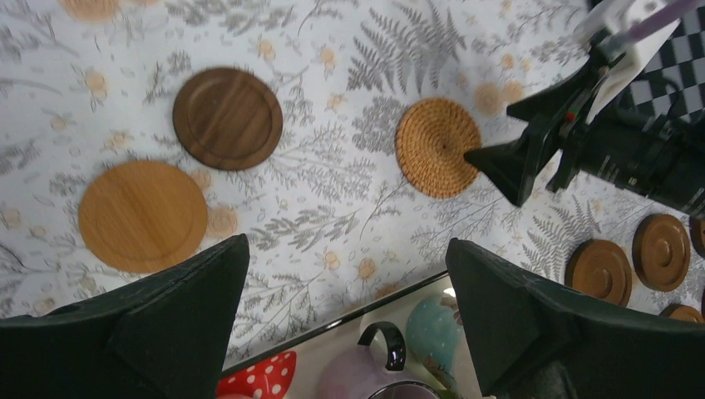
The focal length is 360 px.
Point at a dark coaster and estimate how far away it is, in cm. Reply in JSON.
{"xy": [662, 244], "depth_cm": 50.3}
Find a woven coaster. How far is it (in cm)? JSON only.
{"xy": [439, 132], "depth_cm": 38.2}
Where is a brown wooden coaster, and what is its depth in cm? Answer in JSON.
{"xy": [229, 118], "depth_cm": 30.5}
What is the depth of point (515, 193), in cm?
33.7
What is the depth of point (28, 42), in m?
0.26
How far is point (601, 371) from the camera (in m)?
0.06
